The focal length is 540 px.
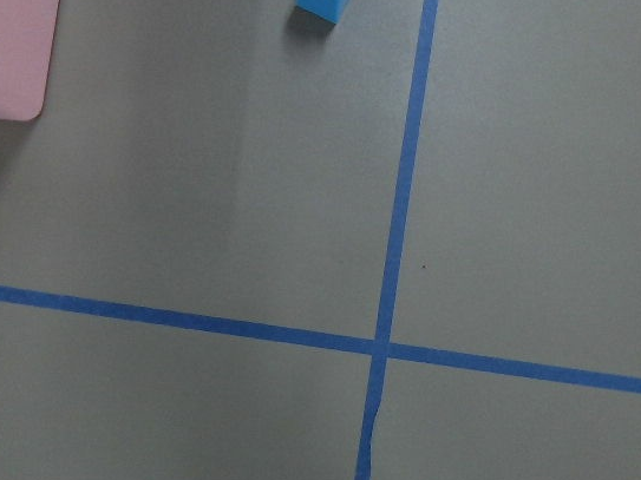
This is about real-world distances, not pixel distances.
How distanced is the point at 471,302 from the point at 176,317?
19.2cm

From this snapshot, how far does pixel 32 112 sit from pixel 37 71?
0.026 metres

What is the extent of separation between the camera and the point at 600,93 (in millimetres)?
368

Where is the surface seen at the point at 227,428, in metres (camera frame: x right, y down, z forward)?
(-0.059, 0.120, 0.349)

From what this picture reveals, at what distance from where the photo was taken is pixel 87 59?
0.360 meters

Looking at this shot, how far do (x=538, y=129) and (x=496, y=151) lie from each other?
0.033 meters

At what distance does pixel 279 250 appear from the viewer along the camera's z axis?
35.6 cm

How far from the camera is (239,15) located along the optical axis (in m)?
0.365

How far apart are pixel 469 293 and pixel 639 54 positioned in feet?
0.668

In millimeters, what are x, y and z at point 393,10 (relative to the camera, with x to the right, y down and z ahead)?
(50, -157, 368)

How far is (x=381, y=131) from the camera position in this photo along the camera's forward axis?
0.363 m

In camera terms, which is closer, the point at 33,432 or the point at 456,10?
the point at 33,432

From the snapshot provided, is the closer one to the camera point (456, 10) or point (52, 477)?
point (52, 477)

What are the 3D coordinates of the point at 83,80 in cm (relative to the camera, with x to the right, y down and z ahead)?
(-15.7, -10.6, 35.9)

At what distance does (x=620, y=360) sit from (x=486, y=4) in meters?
0.256

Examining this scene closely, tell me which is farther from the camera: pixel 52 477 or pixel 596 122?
pixel 596 122

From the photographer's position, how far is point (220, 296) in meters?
0.354

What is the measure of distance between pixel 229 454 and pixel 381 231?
0.566 feet

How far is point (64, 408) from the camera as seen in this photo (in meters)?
0.347

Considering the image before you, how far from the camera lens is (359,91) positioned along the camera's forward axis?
36.4 centimetres

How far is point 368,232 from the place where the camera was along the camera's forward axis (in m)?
0.358
